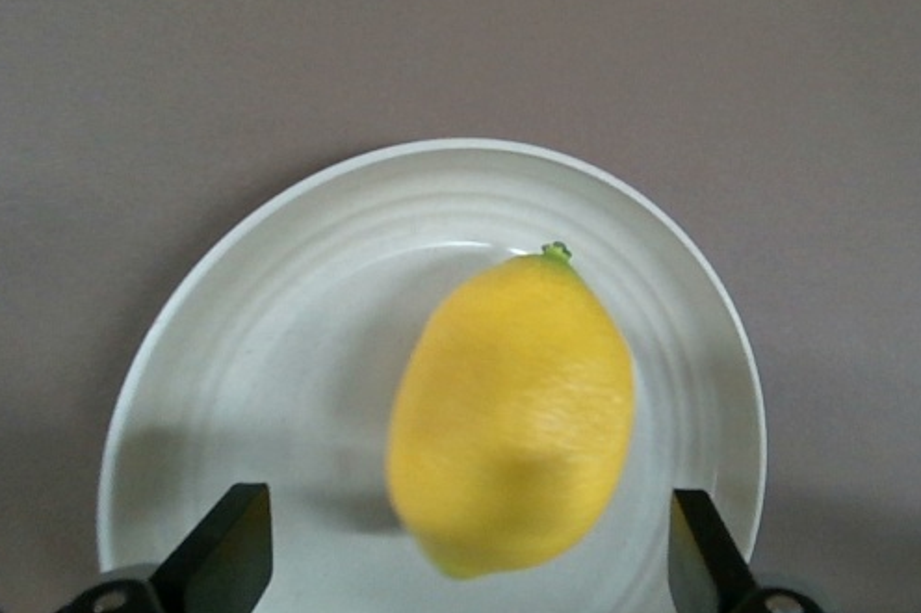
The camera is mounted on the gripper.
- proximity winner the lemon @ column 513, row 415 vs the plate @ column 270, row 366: The lemon
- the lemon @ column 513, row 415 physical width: 0.068 metres
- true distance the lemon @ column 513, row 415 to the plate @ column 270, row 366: 0.080 metres
